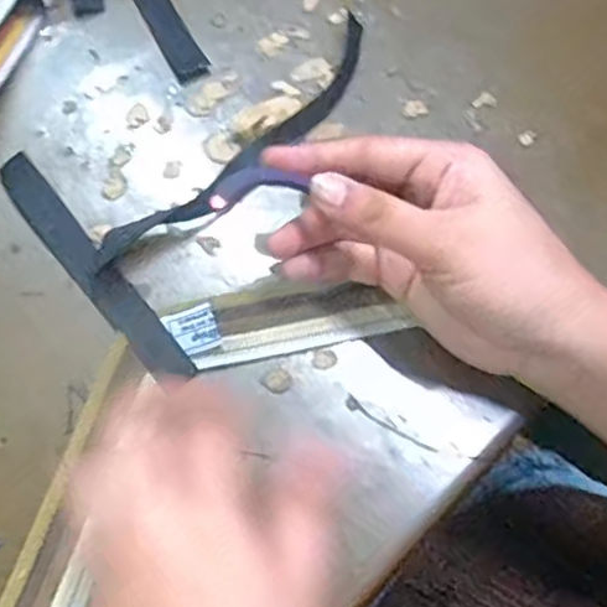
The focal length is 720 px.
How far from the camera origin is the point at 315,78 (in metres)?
0.37

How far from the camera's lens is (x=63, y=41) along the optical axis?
359 millimetres

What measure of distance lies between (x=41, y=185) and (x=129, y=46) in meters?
0.09

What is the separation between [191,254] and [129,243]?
1.14 inches

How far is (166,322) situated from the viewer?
1.024ft

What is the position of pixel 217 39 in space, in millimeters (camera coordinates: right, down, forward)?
(-46, -139, 370)

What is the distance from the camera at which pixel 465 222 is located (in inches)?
10.91

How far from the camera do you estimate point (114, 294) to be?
31.6cm

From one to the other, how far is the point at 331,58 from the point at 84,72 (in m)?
0.13

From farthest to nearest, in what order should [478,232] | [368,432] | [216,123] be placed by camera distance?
[216,123], [368,432], [478,232]

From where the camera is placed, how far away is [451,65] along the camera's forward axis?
15.02 inches

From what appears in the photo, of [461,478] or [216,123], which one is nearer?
[461,478]

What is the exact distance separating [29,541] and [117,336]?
9.1cm

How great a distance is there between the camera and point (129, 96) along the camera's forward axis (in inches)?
13.88

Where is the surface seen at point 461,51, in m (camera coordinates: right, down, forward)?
(0.079, -0.132, 0.388)

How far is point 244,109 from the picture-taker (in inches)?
14.00

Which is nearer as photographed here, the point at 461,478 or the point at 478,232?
the point at 478,232

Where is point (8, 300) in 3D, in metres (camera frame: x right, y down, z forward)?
(-0.135, -0.002, 0.313)

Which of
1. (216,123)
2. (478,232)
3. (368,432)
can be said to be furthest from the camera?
(216,123)

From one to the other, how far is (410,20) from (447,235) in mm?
169

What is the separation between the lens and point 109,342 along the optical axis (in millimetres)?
311

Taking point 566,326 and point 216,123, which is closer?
point 566,326

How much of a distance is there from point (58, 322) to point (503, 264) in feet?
0.61
